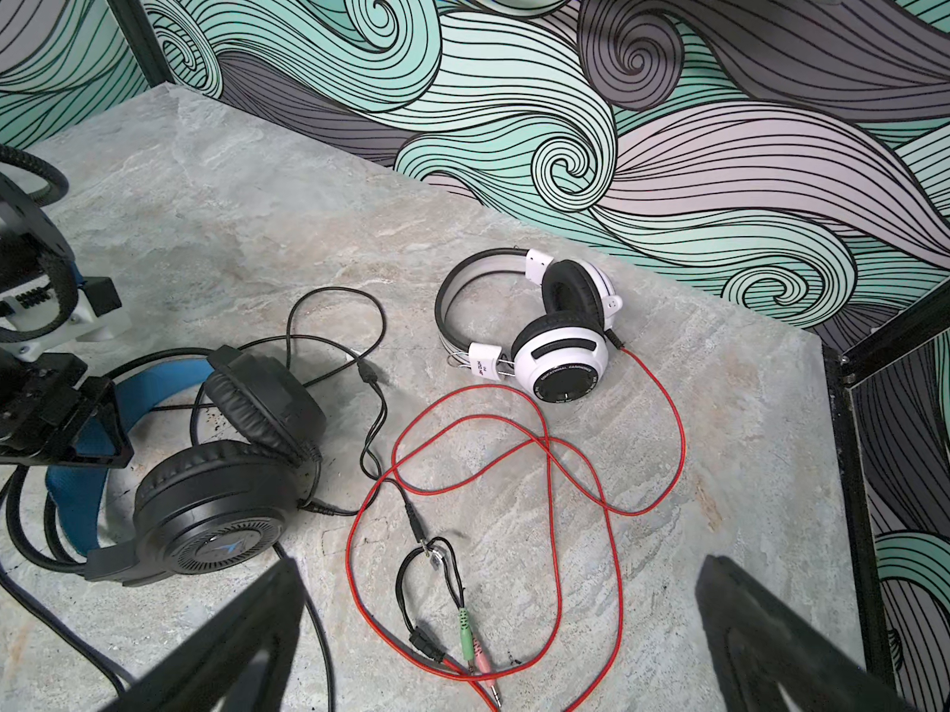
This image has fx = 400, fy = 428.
Operator: What side-to-side motion aligns the claw with the white headset near (x=561, y=365)? Give it in millimetres. Reply in plain English.
Robot: Something like 62 millimetres to the right.
Operator: How far forward is the black headset near (x=203, y=523), measured from the fingertips along where the gripper points? Give it in millimetres. Reply in plain English.
Robot: Close to 118 millimetres.
Operator: Tell me whether the black headset near (x=203, y=523) sits left of the fingers.
Robot: yes
Operator: Distance from the jaw tips to the white headset near (x=561, y=365) along the approach axis? Give it in millimetres. Reply in plain English.
Robot: 273 millimetres ahead.
